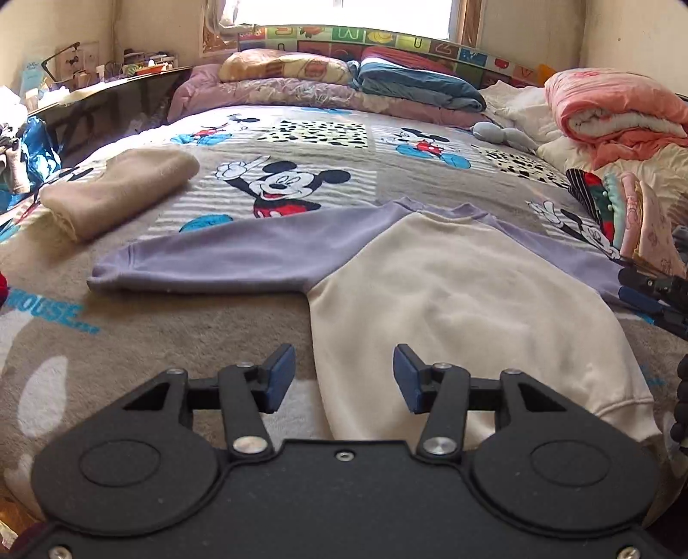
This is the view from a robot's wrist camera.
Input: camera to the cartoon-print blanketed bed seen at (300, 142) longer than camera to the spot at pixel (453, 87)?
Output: No
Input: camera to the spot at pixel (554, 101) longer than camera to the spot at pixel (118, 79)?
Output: No
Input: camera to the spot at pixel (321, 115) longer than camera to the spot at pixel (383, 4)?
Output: No
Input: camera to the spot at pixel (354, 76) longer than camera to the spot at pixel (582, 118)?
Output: Yes
